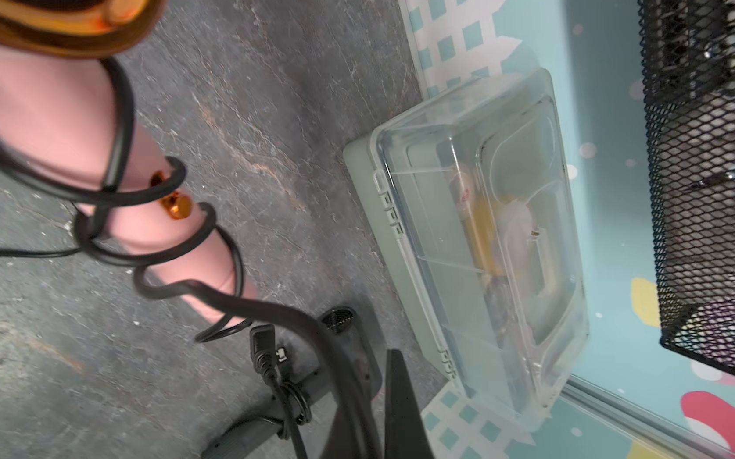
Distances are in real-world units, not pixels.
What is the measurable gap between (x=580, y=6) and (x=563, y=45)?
1.52 inches

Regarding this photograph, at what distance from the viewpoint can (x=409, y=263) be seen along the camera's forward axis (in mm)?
386

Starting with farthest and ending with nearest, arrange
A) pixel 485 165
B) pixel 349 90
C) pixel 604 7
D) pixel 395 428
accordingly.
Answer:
pixel 349 90, pixel 604 7, pixel 485 165, pixel 395 428

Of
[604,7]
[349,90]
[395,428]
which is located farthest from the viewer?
[349,90]

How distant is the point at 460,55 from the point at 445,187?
11.23 inches

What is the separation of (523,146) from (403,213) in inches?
5.79

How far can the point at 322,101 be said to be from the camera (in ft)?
1.337

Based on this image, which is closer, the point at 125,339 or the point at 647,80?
the point at 647,80

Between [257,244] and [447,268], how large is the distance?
0.793ft

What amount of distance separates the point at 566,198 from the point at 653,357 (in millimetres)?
284

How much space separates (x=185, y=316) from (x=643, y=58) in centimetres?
46.9

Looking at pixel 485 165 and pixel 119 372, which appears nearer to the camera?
pixel 485 165

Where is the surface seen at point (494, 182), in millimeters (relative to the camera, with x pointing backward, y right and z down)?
(-298, 129, -45)

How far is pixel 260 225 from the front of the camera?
1.252 feet

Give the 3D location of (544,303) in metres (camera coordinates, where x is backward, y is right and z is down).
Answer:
(-0.383, 0.228, 0.088)

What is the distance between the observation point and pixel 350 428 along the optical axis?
0.071 m

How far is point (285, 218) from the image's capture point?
15.69 inches

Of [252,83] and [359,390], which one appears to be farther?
[252,83]

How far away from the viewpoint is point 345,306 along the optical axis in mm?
446

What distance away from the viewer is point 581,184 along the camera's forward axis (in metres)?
0.414

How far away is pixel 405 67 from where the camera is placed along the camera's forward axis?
0.476 m

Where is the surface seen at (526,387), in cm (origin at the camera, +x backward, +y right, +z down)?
(-38.7, 20.5, 18.9)

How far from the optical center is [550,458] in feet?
1.656
